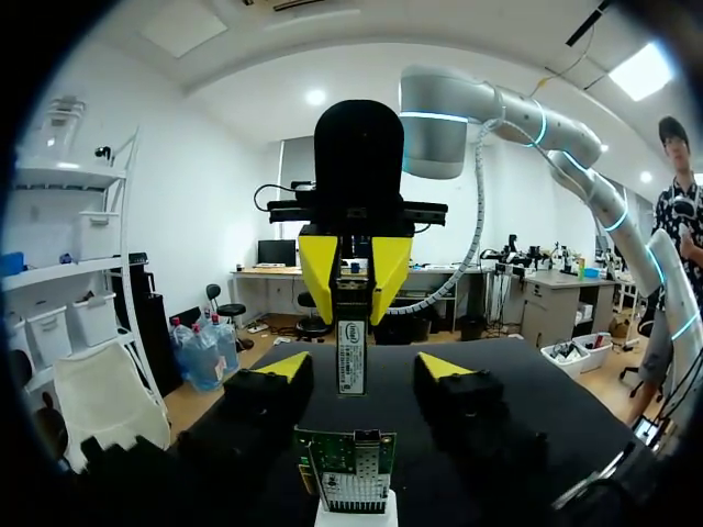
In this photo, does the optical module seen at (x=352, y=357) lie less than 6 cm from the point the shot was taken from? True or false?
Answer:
false
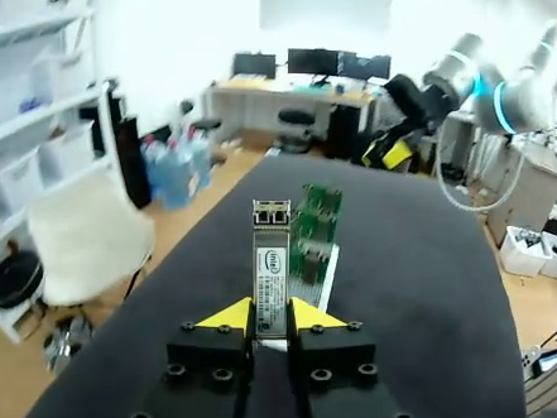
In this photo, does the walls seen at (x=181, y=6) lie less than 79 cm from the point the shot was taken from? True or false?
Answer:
false
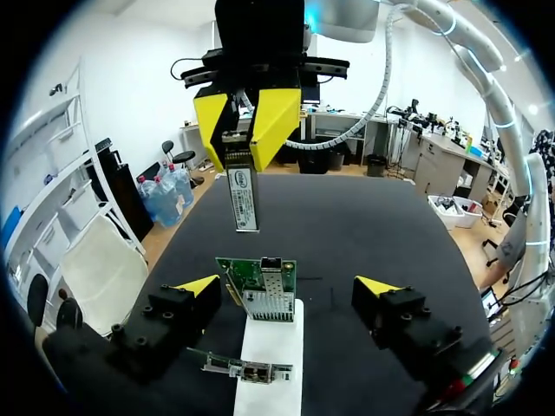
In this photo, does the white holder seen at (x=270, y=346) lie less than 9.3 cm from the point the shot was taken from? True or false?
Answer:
false
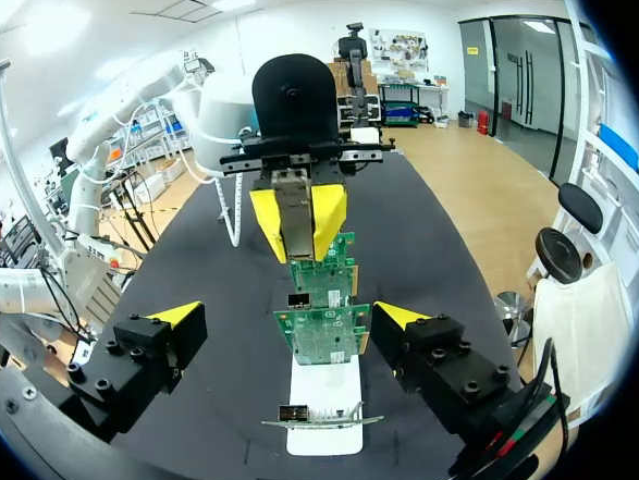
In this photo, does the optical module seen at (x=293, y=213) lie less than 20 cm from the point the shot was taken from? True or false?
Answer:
true
